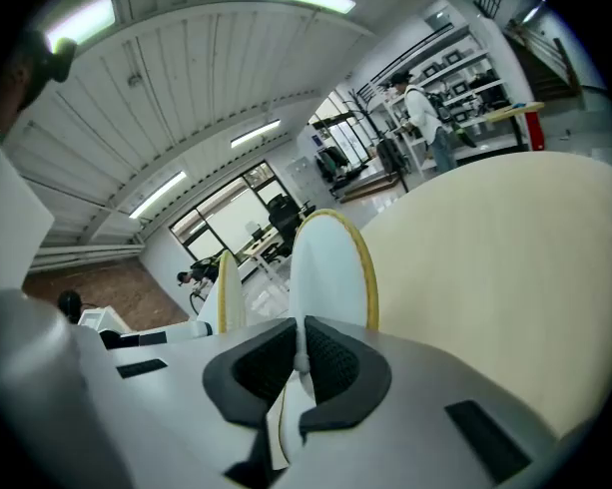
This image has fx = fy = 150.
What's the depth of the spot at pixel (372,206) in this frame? 2.88 meters
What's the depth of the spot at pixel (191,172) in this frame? 2.77 meters
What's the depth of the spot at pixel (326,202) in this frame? 4.86 meters
